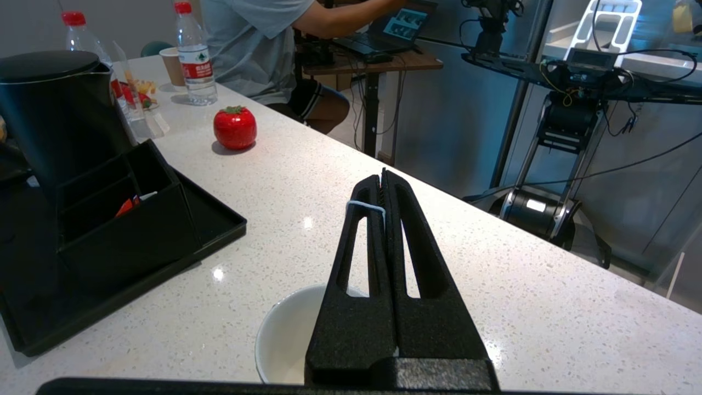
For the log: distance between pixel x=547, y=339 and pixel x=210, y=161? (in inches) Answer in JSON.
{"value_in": 21.8}
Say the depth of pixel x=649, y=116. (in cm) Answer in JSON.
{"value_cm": 114.9}
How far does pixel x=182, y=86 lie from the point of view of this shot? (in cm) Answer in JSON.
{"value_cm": 89.5}
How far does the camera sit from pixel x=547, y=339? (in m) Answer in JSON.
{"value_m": 0.333}
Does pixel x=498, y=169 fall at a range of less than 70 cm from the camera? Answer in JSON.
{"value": false}
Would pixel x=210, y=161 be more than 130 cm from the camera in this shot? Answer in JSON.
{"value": false}
